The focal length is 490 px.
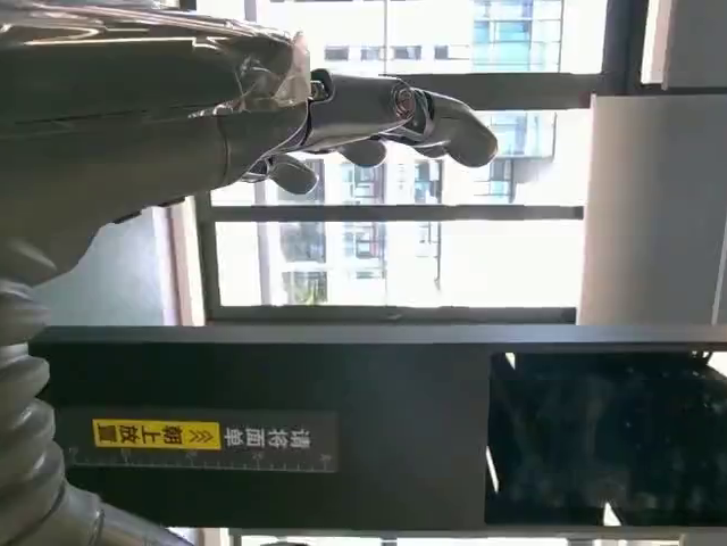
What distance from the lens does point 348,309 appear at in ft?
8.237

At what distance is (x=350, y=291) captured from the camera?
2500 millimetres

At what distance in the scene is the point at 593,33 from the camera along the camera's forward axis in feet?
7.123

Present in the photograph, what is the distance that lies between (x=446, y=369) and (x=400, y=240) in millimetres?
2133

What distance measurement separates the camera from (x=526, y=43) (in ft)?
7.287

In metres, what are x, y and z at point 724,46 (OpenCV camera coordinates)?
(1.521, -0.957, 1.987)

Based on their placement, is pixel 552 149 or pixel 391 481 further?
pixel 552 149

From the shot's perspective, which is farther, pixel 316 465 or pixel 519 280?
pixel 519 280

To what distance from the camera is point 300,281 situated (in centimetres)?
251.5

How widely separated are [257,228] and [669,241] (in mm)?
1941

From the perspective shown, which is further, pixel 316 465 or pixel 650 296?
pixel 650 296

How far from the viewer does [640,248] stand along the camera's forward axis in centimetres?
213.6

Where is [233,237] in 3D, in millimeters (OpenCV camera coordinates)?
(-663, -183, 2502)

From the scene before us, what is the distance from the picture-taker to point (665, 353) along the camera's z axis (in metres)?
0.300

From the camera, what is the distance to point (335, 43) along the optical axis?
232.1 centimetres

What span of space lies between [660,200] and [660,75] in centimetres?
54.2

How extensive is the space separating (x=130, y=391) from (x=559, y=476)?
29.5cm

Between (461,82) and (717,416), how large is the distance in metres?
2.186

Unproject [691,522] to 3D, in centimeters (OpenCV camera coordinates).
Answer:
(22.7, 17.3, 32.6)

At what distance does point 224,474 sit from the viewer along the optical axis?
1.110 ft

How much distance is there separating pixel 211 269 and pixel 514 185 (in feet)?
5.159
